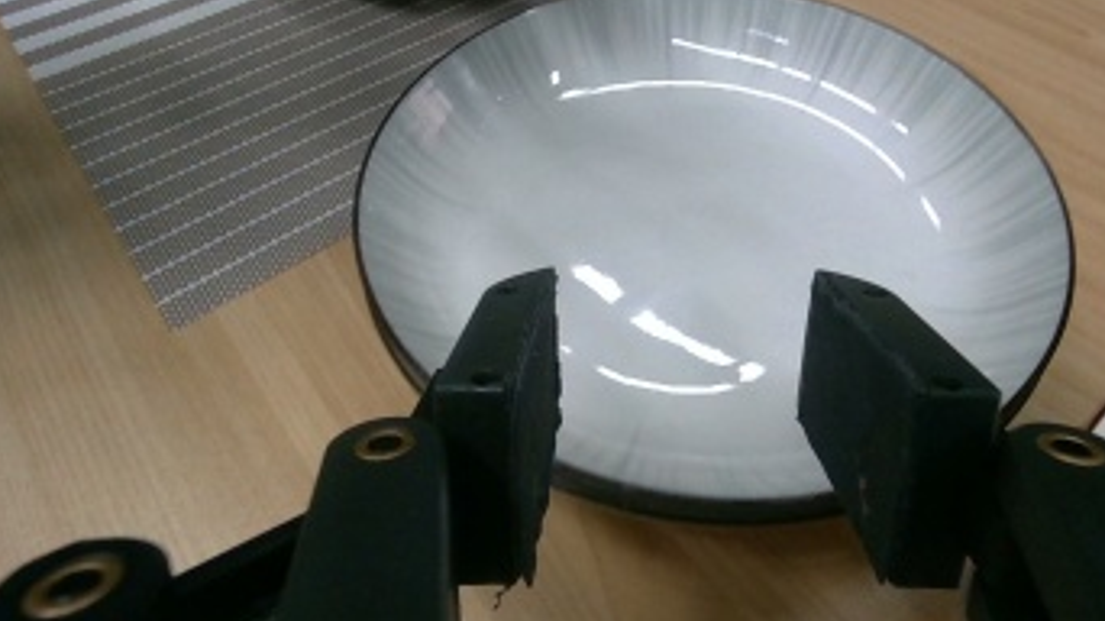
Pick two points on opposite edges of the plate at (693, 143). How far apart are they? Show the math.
True size ≈ 16.7 cm
Edges: (360, 252), (1071, 252)
Apparent size = 1071 - 360 = 711 px
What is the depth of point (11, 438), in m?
0.179
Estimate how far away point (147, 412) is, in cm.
18.4
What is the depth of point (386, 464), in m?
0.067
